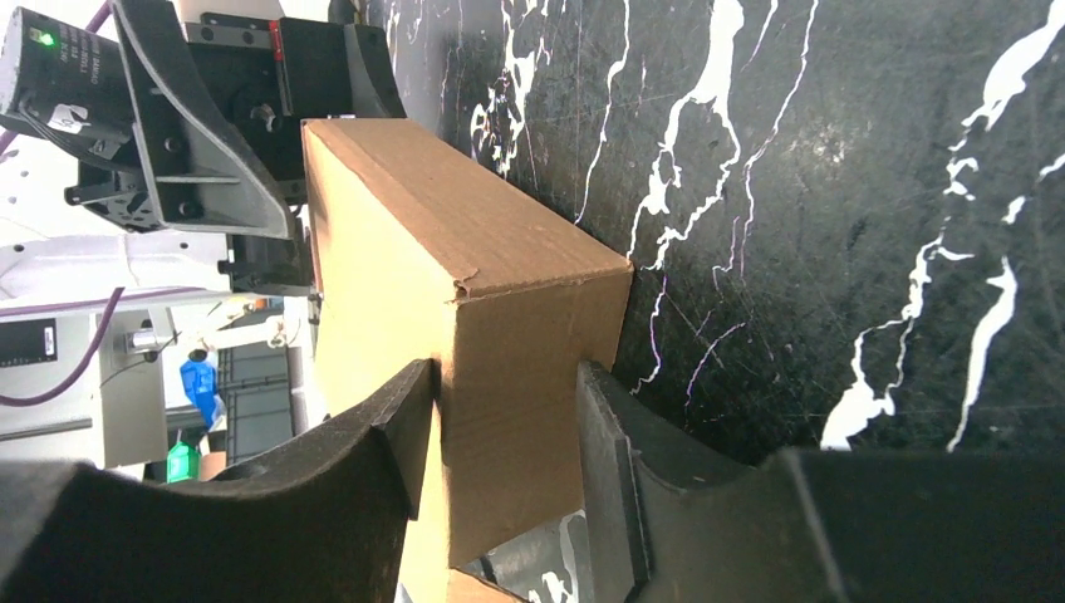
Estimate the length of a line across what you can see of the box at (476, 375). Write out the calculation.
Real size ~ 13.6 cm
Edge pixels: (465, 156), (485, 552)
Apparent size = sqrt((485 - 465)**2 + (552 - 156)**2) = 397 px
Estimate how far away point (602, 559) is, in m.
0.10
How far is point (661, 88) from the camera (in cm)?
12.4
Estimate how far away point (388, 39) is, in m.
0.40
